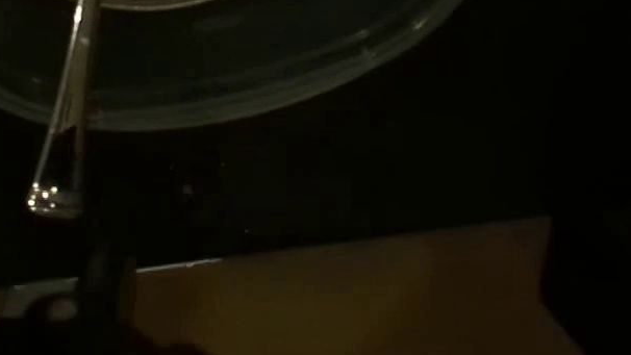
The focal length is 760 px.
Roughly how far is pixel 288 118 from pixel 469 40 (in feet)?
0.272

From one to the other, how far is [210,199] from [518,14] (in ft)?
0.518

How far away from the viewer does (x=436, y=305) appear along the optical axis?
39.9cm

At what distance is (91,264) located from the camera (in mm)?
127

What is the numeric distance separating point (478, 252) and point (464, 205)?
0.086 feet

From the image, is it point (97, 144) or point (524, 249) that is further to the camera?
point (524, 249)

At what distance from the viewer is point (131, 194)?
0.349 metres

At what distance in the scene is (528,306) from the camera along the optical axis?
405mm

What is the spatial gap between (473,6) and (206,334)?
0.650ft

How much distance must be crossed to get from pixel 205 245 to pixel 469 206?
0.452 feet

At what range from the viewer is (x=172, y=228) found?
37.1 centimetres

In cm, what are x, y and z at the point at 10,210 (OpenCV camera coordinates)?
(-14.0, 1.6, 33.7)

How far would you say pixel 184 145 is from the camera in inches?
13.29

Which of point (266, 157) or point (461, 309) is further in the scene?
point (461, 309)

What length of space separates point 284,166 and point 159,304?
0.098 metres

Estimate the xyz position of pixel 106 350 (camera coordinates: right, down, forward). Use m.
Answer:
(-0.028, 0.024, 0.101)

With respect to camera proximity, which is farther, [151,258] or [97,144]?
[151,258]

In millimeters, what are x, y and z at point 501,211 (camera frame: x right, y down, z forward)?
(95, 18, 423)

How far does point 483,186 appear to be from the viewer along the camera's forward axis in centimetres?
40.6

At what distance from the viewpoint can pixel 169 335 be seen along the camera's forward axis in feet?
1.242

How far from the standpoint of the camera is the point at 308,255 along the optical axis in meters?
0.406
